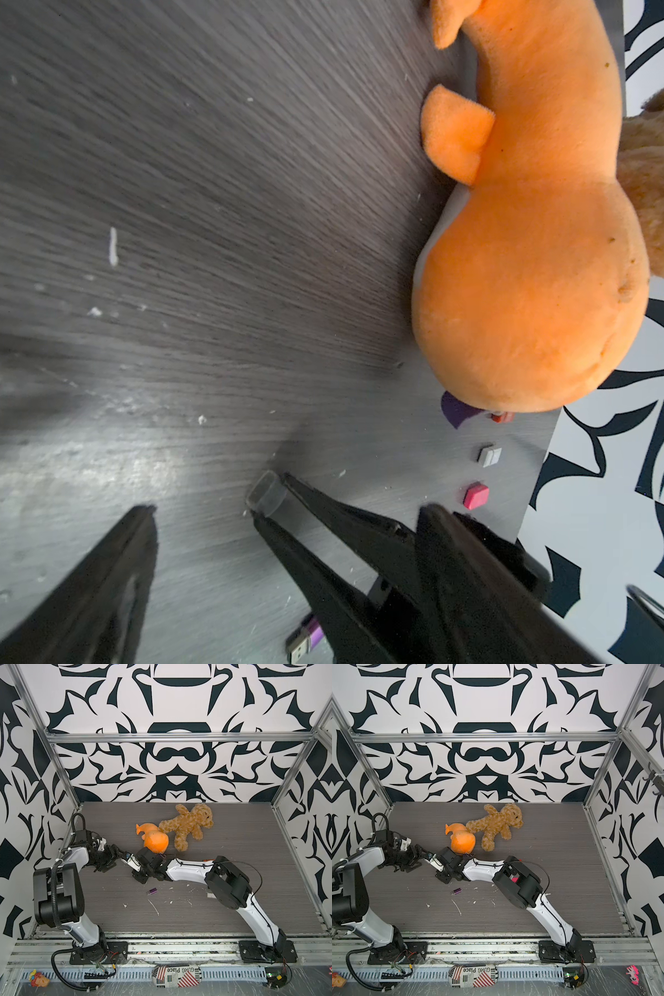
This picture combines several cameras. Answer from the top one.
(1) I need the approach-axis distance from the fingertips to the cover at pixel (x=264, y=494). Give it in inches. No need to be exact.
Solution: approximately 2 in
